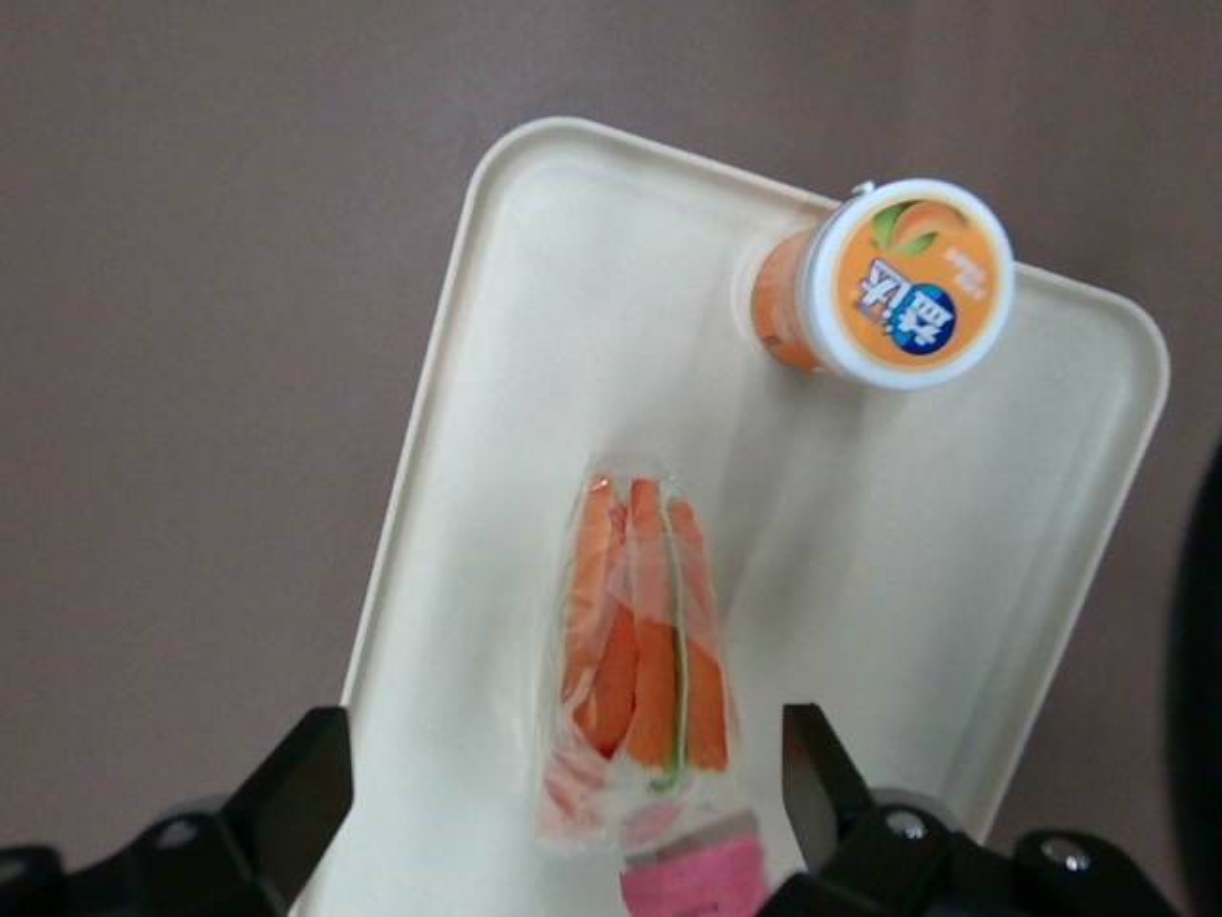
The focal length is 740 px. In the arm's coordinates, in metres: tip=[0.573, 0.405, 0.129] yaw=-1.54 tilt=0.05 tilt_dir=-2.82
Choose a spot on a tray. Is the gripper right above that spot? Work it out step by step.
Tray: at (905, 543)
Going straight down, the gripper lands at: (582, 620)
Gap right in the image ≈ 0.123 m
Gap up in the image ≈ -0.006 m, after correcting for the viewing angle (in raw pixels, the point is above the landing spot)
Image right, in the arm's axes = (cos(yaw), sin(yaw)) = (cos(-1.54), sin(-1.54)) = (0.031, -1.000)
Image up, in the arm's axes = (-sin(yaw), cos(yaw)) = (1.000, 0.031)
Move = gap right * image right + gap up * image up = 0.123 * (0.031, -1.000) + (-0.006) * (1.000, 0.031) = (-0.002, -0.123) m
Target = tip + move = (0.573, 0.405) + (-0.002, -0.123) = (0.571, 0.282) m
Length of the move = sqrt((-0.002)^2 + (-0.123)^2) = 0.123 m
Lined up (within 0.02 m)? 0.123 >= 0.02, so no
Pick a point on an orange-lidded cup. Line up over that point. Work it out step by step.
Orange-lidded cup: at (888, 297)
Going straight down, the gripper lands at: (582, 620)
Gap right in the image ≈ 0.082 m
Gap up in the image ≈ 0.086 m
Image right, in the arm's axes = (cos(yaw), sin(yaw)) = (cos(-1.54), sin(-1.54)) = (0.031, -1.000)
Image up, in the arm's axes = (-sin(yaw), cos(yaw)) = (1.000, 0.031)
Move = gap right * image right + gap up * image up = 0.082 * (0.031, -1.000) + 0.086 * (1.000, 0.031) = (0.089, -0.079) m
Target = tip + move = (0.573, 0.405) + (0.089, -0.079) = (0.662, 0.326) m
Length of the move = sqrt(0.089^2 + (-0.079)^2) = 0.119 m
Lined up before the move (within 0.02 m)? 0.119 >= 0.02, so no
